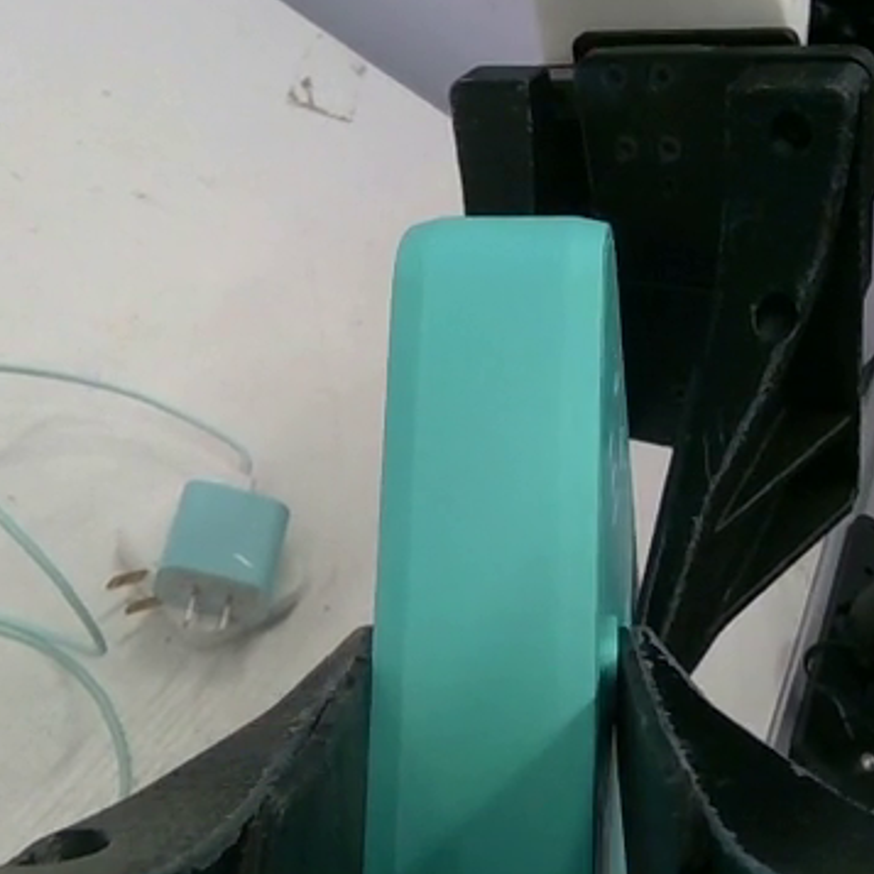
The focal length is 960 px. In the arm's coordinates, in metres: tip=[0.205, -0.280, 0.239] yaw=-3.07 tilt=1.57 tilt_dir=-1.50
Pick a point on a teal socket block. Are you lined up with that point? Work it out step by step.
Teal socket block: pixel (219, 561)
Going straight down, the gripper lands at: (506, 640)
Gap right in the picture ≈ -0.044 m
Gap up in the picture ≈ 0.131 m
Picture right, in the arm's axes = (cos(yaw), sin(yaw)) = (cos(-3.07), sin(-3.07)) = (-0.997, -0.072)
Picture up, in the arm's axes = (-sin(yaw), cos(yaw)) = (0.072, -0.997)
Move = gap right * picture right + gap up * picture up = -0.044 * (-0.997, -0.072) + 0.131 * (0.072, -0.997) = (0.053, -0.127) m
Target = tip + move = (0.205, -0.280) + (0.053, -0.127) = (0.258, -0.407) m
Length of the move = sqrt(0.053^2 + (-0.127)^2) = 0.138 m
Lined up (within 0.02 m)? 0.138 >= 0.02, so no
